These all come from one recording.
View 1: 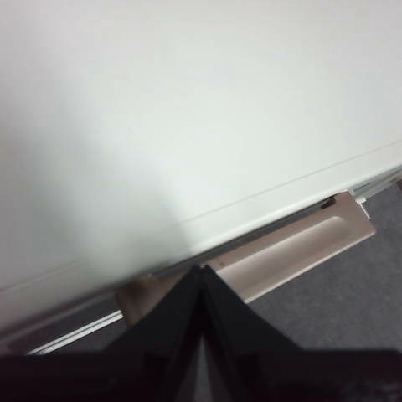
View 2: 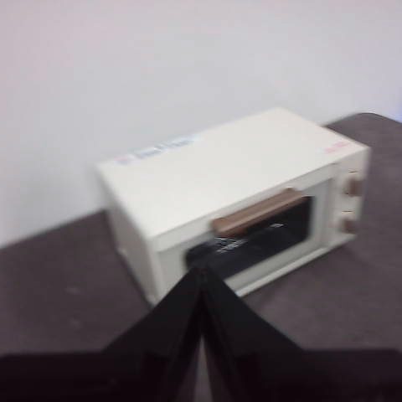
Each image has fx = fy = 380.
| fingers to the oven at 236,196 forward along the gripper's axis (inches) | 14.2 |
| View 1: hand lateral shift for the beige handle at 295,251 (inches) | right 1.7 |
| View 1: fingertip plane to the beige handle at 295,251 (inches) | 2.0 |
